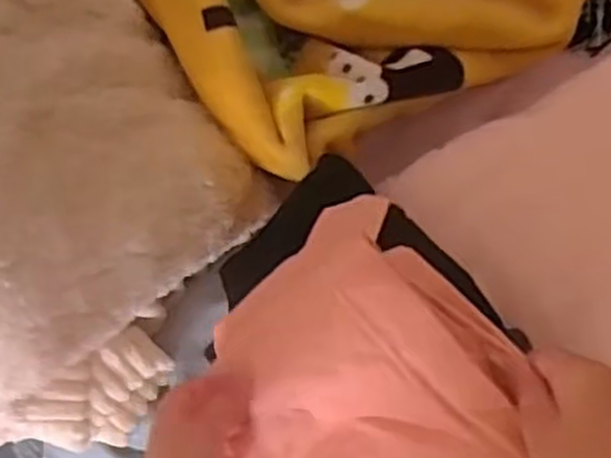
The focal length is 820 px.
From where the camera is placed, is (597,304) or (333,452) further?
(597,304)

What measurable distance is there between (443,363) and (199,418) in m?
0.147

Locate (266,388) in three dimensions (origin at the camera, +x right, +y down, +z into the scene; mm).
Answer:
(-28, 110, 557)

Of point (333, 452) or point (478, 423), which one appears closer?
point (478, 423)

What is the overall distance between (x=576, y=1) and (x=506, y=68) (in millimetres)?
69

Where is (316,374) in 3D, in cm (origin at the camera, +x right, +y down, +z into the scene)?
(0.6, 9.6, 54.2)

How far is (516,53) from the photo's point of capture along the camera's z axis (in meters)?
0.752

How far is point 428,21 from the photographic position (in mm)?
724

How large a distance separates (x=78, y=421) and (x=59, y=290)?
13.0 centimetres

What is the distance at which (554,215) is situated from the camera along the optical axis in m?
0.695

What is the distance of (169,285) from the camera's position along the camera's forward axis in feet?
2.105

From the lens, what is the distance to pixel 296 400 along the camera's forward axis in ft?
1.810

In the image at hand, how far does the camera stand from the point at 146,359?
25.41 inches

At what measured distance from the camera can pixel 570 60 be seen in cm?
80.8

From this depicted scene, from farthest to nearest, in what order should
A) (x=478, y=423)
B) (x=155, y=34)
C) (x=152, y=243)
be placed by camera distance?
(x=155, y=34) → (x=152, y=243) → (x=478, y=423)

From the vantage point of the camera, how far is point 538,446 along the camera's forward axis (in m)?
0.462

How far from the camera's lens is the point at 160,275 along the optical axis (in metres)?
0.631

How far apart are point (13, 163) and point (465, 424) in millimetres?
342

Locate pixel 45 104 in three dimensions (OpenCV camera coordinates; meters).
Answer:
(-0.190, -0.091, 0.587)

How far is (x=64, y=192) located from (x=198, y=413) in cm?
20.4

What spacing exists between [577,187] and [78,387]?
0.418m

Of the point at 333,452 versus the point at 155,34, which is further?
the point at 155,34

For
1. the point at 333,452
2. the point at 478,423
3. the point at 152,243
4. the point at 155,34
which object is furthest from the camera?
the point at 155,34
